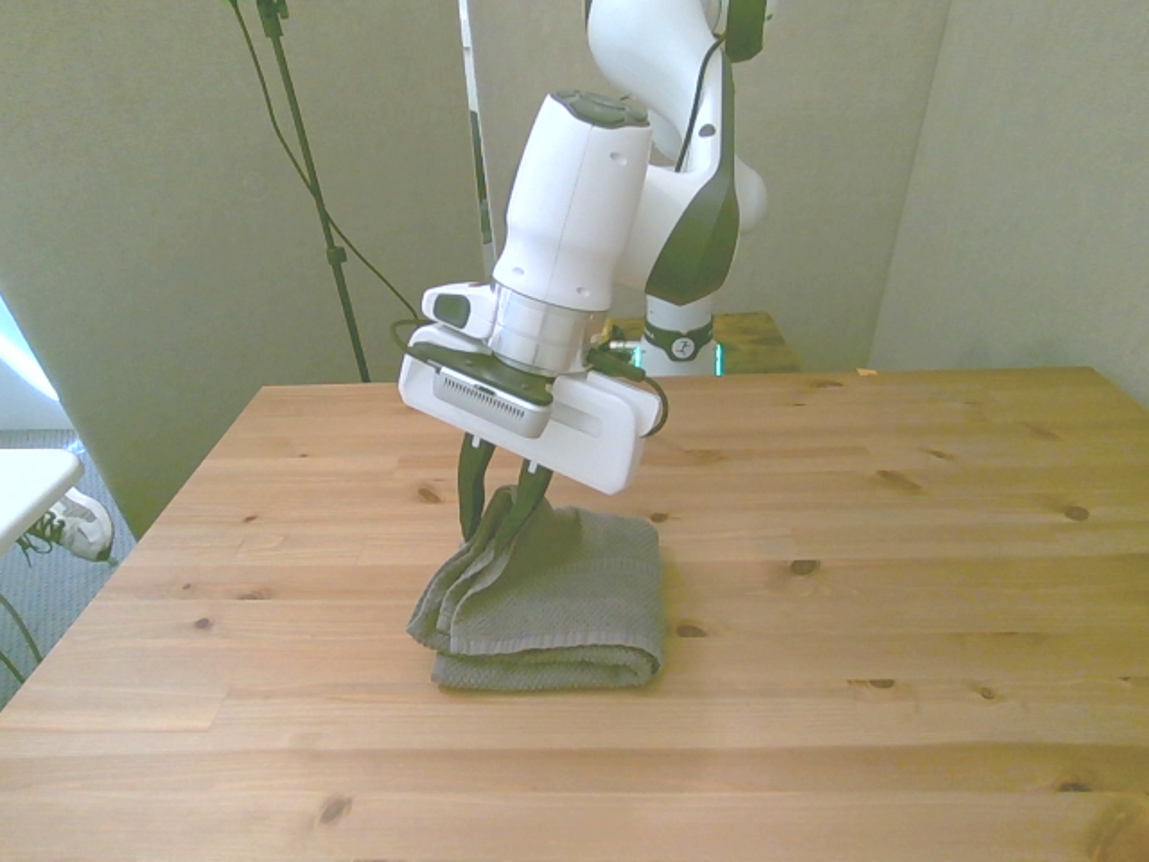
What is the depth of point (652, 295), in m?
0.565
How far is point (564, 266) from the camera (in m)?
0.462
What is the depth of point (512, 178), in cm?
51.7
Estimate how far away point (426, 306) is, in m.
0.515
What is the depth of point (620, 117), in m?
0.442
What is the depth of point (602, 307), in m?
0.494
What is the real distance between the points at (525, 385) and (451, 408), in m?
0.067
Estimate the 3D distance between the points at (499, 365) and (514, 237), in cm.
9.1
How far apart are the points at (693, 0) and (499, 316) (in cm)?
36.3
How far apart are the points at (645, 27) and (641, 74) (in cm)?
3.8
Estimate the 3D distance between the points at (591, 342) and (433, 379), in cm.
13.2
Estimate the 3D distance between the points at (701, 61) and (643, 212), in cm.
18.2
